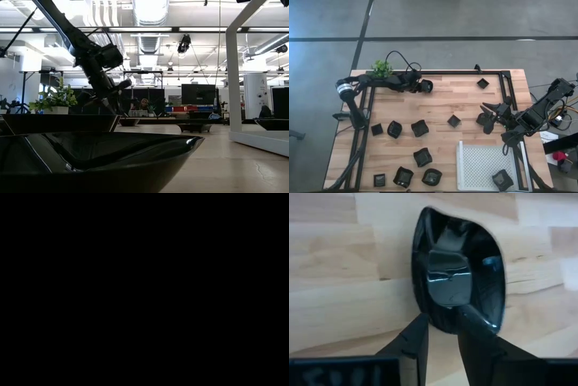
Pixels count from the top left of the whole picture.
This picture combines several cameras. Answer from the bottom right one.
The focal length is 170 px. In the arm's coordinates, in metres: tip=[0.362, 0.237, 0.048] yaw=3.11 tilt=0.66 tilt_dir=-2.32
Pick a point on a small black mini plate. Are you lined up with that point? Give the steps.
Small black mini plate: pixel (492, 284)
Going straight down, the gripper lands at: (434, 320)
Gap right in the image ≈ 0.045 m
Gap up in the image ≈ 0.027 m
Image right, in the arm's axes = (cos(yaw), sin(yaw)) = (cos(3.11), sin(3.11)) = (-1.000, 0.032)
Image up, in the arm's axes = (-sin(yaw), cos(yaw)) = (-0.032, -1.000)
Move = gap right × image right + gap up × image up = 0.045 × (-1.000, 0.032) + 0.027 × (-0.032, -1.000) = (-0.046, -0.026) m
New position = tip + move = (0.362, 0.237) + (-0.046, -0.026) = (0.316, 0.211) m
Distance to move = √((-0.046)² + (-0.026)²) = 0.053 m
Lined up (within 0.02 m)? 0.053 ≥ 0.02, so no
